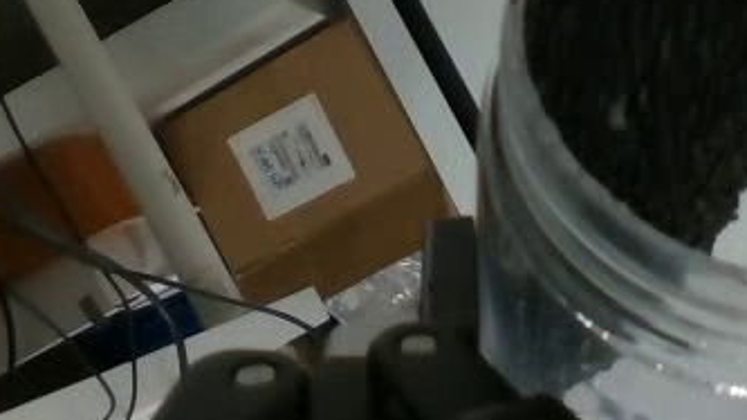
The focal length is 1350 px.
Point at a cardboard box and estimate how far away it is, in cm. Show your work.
Position in the image: (301, 162)
Opposite edges: (251, 72), (364, 274)
Apparent size = √((364 − 251)² + (274 − 72)²) = 231 px
Real size ≈ 22.7 cm
Depth = focal length × real size ÷ apparent size = 1350 × 22.7 ÷ 231 = 132.7 cm
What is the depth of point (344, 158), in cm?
131.6
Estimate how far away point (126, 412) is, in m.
0.823
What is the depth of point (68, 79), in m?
1.196
